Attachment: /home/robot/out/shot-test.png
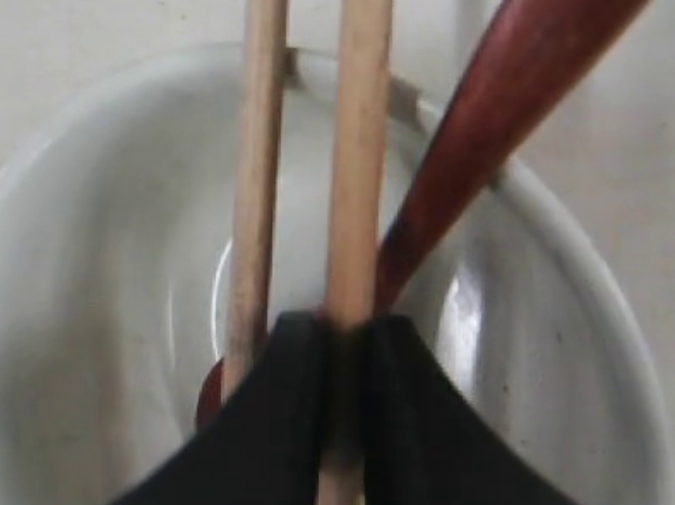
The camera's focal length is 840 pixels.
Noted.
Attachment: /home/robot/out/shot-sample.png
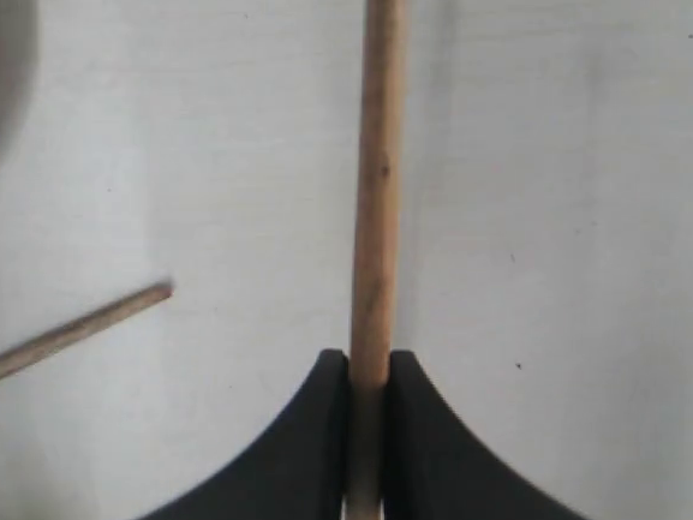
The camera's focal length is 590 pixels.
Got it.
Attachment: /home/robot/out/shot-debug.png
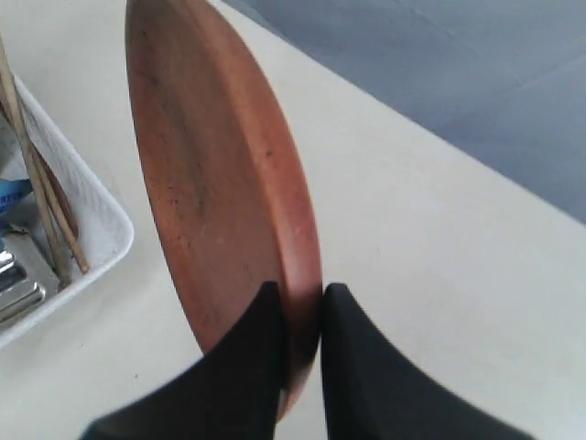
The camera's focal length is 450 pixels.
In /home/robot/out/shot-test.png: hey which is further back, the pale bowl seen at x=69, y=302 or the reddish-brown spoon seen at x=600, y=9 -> Of the pale bowl seen at x=69, y=302 and the reddish-brown spoon seen at x=600, y=9, the one sitting further away is the pale bowl.
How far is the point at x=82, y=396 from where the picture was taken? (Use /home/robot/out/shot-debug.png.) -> The distance from the camera to the point at x=82, y=396 is 31.7 cm.
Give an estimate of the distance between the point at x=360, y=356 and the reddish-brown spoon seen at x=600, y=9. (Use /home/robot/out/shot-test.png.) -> The vector from the point at x=360, y=356 to the reddish-brown spoon seen at x=600, y=9 has a length of 5.3 cm.
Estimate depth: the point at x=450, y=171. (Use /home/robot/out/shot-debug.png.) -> Along the camera's viewing axis, the point at x=450, y=171 is 45.3 cm out.
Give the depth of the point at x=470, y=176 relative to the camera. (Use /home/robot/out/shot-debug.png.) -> Looking through the camera, the point at x=470, y=176 is about 45.9 cm away.
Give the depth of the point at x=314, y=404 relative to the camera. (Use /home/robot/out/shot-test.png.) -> Relative to the camera, the point at x=314, y=404 sits at a depth of 9.4 cm.
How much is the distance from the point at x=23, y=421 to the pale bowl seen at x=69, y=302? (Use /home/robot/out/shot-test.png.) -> The distance separating the point at x=23, y=421 and the pale bowl seen at x=69, y=302 is roughly 2.5 cm.
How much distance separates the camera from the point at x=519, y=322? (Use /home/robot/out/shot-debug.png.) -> In camera coordinates, the point at x=519, y=322 has a depth of 43.7 cm.
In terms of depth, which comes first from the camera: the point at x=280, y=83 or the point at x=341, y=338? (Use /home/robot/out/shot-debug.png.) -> Between the point at x=280, y=83 and the point at x=341, y=338, the one that comes first in depth is the point at x=341, y=338.
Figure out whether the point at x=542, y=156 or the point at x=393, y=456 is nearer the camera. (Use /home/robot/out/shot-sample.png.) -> Of the point at x=393, y=456 and the point at x=542, y=156, the lower depth value goes to the point at x=393, y=456.
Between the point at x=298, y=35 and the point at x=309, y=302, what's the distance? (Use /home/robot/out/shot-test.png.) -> The Euclidean distance from the point at x=298, y=35 to the point at x=309, y=302 measures 5.9 cm.
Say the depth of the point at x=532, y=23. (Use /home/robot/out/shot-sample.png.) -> By my estimate, the point at x=532, y=23 is 16.8 cm from the camera.
